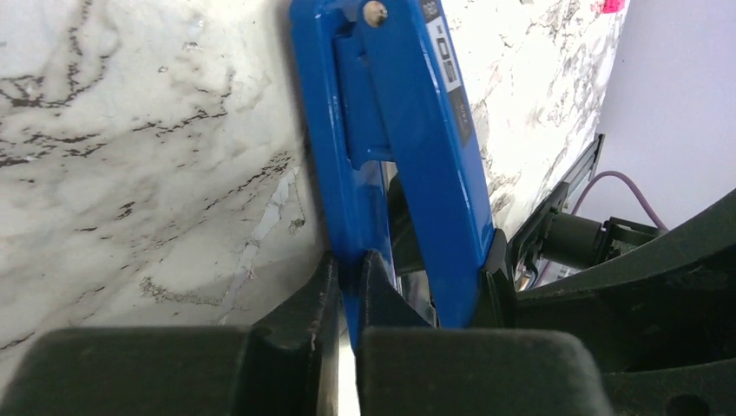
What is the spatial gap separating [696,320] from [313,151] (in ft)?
0.477

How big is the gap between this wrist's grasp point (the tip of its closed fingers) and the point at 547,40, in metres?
0.254

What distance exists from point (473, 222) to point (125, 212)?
94 millimetres

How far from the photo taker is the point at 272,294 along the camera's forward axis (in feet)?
0.436

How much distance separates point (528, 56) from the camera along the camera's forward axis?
10.59 inches

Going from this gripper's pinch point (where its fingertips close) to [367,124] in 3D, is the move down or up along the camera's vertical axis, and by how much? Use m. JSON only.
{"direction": "up", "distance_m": 0.046}

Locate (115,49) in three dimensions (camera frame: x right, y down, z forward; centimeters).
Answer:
(-5.2, -3.3, 7.6)

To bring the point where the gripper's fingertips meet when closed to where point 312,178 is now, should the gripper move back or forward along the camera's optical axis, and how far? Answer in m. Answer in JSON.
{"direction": "back", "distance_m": 0.018}

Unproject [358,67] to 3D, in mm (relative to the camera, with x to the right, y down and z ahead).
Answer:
(-4, -42, 109)

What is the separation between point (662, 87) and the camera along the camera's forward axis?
57.9cm

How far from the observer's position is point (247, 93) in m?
0.102

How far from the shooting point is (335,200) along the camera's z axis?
128 millimetres

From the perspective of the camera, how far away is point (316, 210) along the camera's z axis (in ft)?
0.453

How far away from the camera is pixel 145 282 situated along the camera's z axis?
95mm

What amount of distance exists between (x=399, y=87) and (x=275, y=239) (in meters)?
0.063

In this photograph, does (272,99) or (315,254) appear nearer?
(272,99)

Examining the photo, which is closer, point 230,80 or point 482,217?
point 230,80

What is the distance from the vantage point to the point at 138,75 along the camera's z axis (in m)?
0.080

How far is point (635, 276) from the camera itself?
0.131 meters

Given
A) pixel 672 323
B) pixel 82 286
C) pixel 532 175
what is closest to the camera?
pixel 82 286

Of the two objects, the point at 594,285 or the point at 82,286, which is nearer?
the point at 82,286

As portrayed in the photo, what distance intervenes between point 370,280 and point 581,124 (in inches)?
20.02

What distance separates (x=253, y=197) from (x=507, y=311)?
0.097 metres

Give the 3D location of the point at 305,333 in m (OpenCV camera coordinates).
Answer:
(-0.013, 0.023, 0.072)

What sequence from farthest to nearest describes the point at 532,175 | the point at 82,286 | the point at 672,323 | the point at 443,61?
the point at 532,175 > the point at 672,323 > the point at 443,61 > the point at 82,286

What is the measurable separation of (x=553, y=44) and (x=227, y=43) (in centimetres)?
29.9

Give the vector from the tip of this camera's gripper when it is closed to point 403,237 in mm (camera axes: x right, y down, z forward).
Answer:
(21, -8, 12)
